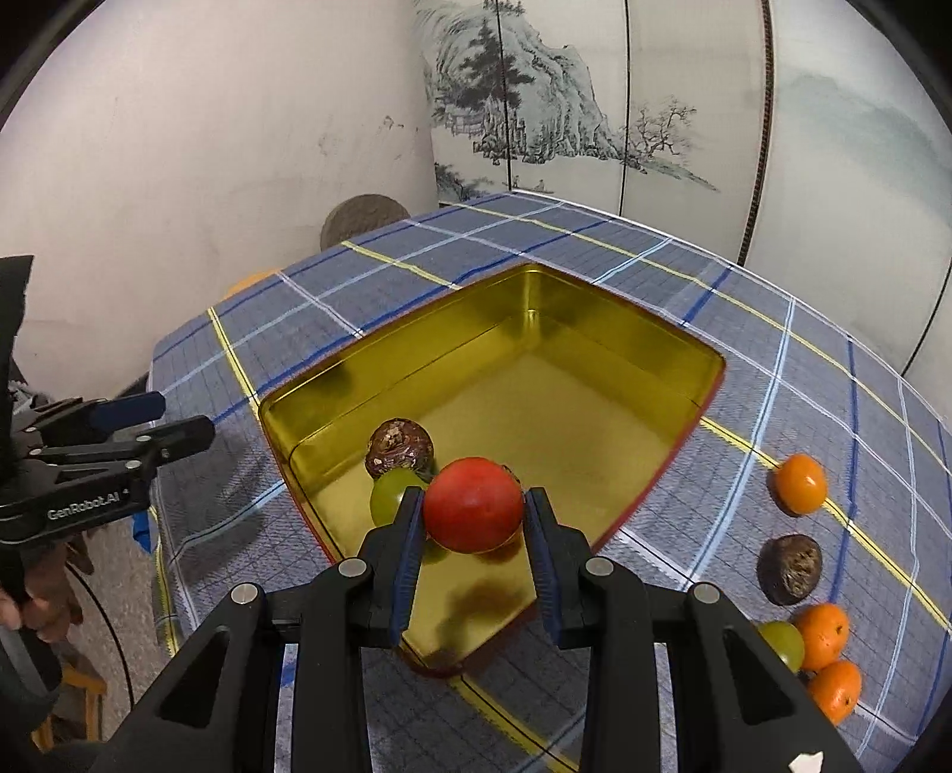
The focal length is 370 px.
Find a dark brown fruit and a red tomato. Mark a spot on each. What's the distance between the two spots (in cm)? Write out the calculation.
Dark brown fruit: pixel (398, 444), depth ≈ 18.9 cm
Red tomato: pixel (474, 500), depth ≈ 10.2 cm
Gap in the image plane ≈ 4.0 cm
Depth gap = 18.9 − 10.2 = 8.7 cm
Total distance = √(gap in the image plane² + depth gap²) = √(4.0² + 8.7²) = 9.6 cm
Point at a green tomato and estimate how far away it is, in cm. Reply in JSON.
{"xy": [391, 484], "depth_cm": 16.4}
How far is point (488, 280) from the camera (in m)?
0.260
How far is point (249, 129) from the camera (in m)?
0.938
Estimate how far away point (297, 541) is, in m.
0.178
